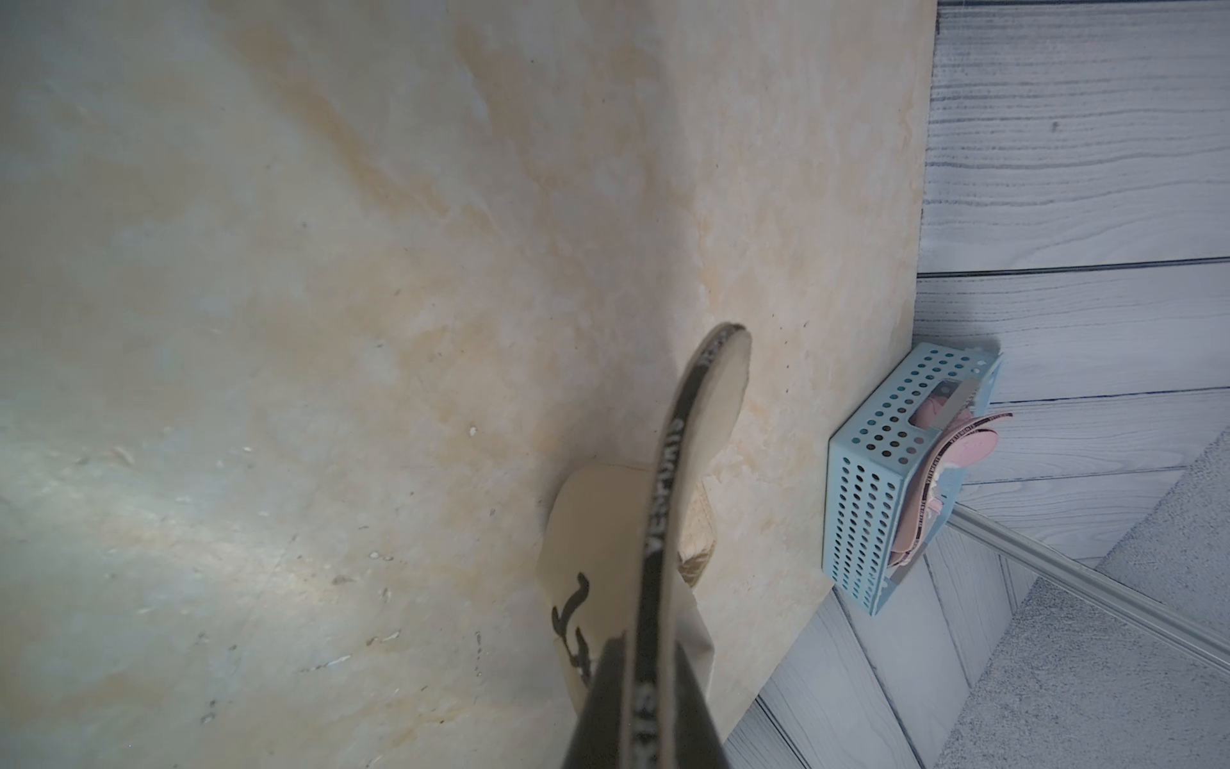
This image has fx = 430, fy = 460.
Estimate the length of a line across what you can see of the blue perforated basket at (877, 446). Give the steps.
True size ≈ 30.0 cm
Edges: (838, 585), (942, 346)
Apparent size = sqrt((942 - 838)^2 + (585 - 346)^2) = 261 px
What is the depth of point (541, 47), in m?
0.148
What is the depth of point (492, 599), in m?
0.235
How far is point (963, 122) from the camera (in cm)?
32.8
